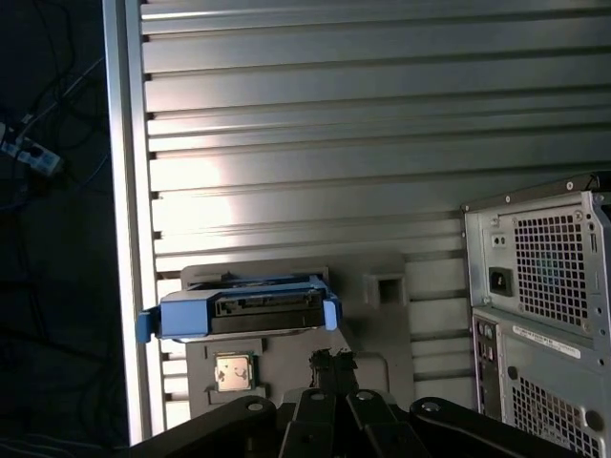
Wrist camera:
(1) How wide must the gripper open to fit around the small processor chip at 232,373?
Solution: Around 3.5 centimeters, I'd say.
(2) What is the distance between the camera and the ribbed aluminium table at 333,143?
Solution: Its depth is about 37.4 centimeters.
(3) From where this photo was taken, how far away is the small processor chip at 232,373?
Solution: Approximately 34.8 centimeters.
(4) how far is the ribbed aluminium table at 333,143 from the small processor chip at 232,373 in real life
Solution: It comes to 24.0 centimeters.
